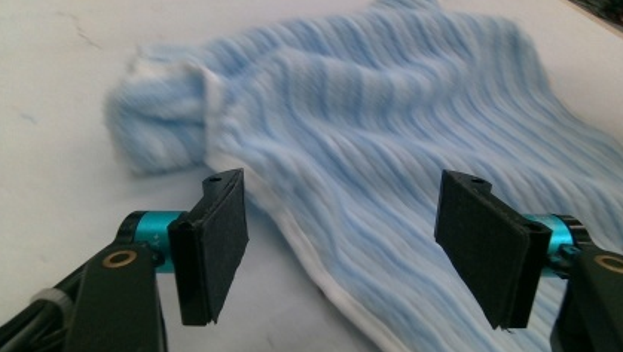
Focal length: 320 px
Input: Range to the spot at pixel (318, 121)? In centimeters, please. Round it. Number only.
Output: 17
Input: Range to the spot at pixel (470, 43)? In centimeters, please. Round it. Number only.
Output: 22
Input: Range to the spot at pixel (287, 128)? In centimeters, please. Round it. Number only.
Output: 16
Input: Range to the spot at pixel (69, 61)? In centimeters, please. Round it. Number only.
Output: 17
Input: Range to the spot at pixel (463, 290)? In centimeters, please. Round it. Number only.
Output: 14
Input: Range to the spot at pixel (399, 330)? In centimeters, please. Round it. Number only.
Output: 13
